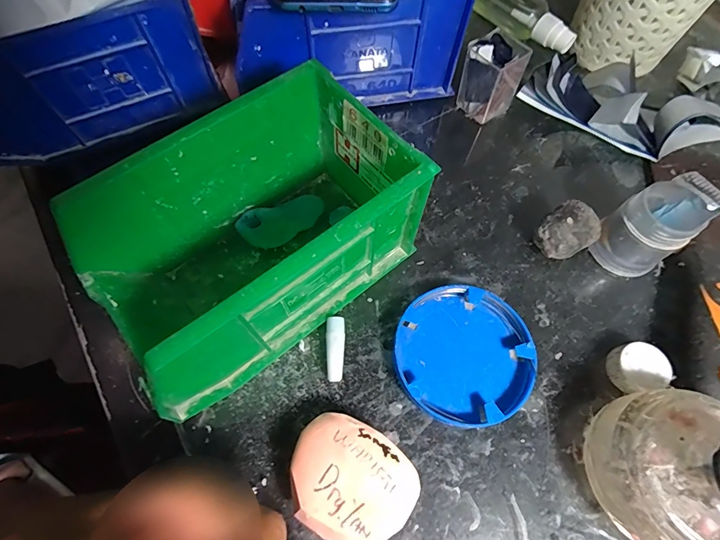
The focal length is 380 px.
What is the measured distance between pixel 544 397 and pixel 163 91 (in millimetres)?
333

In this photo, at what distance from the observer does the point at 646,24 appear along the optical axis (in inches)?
11.38

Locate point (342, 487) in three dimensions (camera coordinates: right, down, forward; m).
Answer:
(-0.008, 0.102, 0.180)

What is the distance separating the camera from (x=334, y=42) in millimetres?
267

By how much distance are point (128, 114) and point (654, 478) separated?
0.39 m

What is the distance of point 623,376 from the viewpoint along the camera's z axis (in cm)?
21.8

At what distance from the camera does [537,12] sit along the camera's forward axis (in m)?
0.33

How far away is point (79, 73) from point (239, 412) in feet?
0.80

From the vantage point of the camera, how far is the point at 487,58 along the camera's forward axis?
0.28m

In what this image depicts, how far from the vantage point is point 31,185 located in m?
0.29

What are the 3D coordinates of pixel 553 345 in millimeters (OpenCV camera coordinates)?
(121, 47, 240)

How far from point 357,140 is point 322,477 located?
17.6cm

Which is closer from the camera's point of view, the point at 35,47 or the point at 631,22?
the point at 35,47

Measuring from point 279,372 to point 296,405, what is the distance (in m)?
0.02

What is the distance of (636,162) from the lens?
0.30 m

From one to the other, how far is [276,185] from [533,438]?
0.22 m

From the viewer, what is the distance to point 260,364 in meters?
0.23

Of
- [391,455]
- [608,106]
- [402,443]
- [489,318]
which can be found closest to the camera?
[391,455]

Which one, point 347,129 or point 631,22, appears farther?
point 631,22

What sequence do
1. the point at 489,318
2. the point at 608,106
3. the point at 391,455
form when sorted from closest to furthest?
the point at 391,455 → the point at 489,318 → the point at 608,106

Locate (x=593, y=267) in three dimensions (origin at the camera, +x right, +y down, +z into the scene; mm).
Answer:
(159, -2, 261)

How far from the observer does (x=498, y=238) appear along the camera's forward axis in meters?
0.27

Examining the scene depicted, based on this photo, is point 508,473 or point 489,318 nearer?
point 508,473
